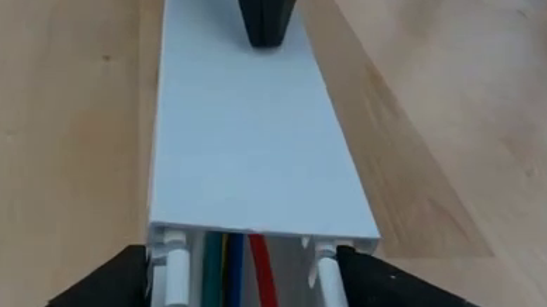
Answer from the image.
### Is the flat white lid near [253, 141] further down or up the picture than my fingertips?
up

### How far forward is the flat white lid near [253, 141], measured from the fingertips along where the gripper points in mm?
19 millimetres

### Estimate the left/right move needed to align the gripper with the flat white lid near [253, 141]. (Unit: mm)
2 millimetres to the right

